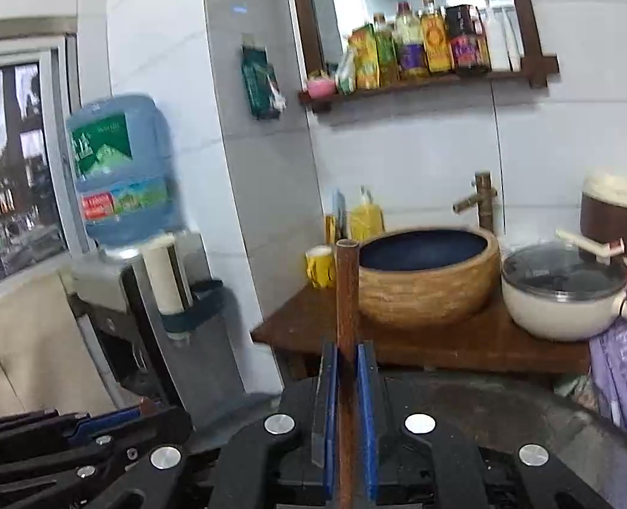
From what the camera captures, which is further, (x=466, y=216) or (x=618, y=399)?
(x=466, y=216)

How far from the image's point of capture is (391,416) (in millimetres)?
82

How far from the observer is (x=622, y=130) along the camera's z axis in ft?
2.271

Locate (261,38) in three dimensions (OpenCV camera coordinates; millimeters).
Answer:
(-165, -630, 947)

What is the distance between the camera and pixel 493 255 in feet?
2.405

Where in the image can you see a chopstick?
[347, 409]

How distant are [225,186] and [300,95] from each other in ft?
1.386

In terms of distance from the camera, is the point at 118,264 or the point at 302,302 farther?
the point at 302,302

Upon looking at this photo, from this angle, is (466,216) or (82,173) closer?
(82,173)

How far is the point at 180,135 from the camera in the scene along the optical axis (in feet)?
3.027

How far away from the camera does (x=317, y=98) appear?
3.370ft

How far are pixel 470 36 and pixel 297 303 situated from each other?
2.812 feet

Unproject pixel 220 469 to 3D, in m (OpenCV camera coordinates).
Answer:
(-0.020, 0.043, 0.064)

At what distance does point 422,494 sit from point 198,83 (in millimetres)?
964

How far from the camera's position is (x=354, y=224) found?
3.679ft

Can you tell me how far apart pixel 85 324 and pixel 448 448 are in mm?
1190

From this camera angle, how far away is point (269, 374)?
3.482ft

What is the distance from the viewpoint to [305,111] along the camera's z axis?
115.2 centimetres
